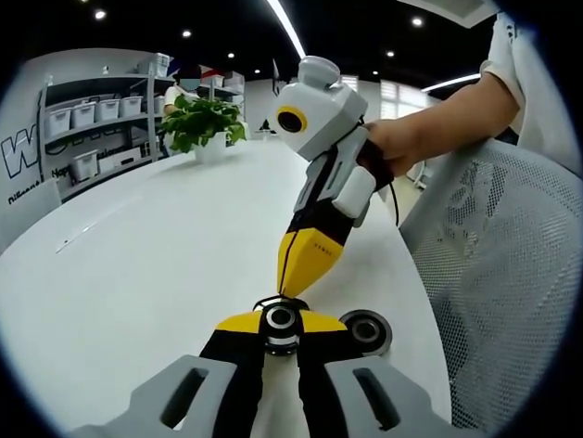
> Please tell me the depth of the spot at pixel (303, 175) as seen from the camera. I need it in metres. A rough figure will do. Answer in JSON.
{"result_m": 0.53}
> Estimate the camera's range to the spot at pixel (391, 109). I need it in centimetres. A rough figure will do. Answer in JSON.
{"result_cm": 448}
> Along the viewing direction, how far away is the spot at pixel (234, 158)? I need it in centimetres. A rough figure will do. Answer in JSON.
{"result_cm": 84}
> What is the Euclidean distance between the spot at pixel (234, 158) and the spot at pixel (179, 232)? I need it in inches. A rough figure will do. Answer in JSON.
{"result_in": 26}
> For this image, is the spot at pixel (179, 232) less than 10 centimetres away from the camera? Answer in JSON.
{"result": false}
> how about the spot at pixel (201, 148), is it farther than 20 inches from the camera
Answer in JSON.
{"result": true}
